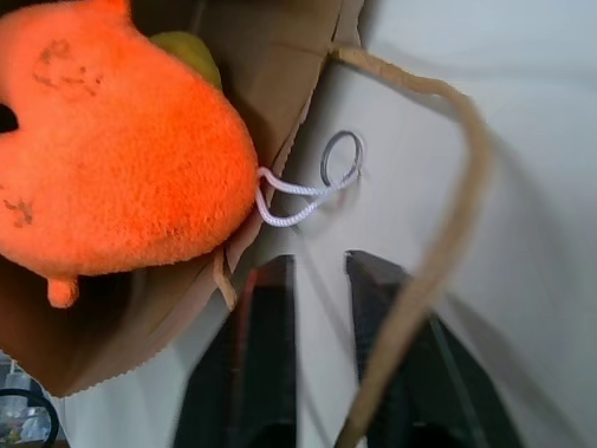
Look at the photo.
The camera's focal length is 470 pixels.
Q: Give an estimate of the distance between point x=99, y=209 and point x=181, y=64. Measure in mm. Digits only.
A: 46
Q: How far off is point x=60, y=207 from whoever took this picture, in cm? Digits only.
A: 12.2
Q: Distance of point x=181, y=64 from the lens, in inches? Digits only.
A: 5.1
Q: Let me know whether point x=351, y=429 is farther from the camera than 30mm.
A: yes
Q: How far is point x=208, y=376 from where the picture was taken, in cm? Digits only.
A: 6.8
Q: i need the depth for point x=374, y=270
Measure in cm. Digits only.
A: 8.5
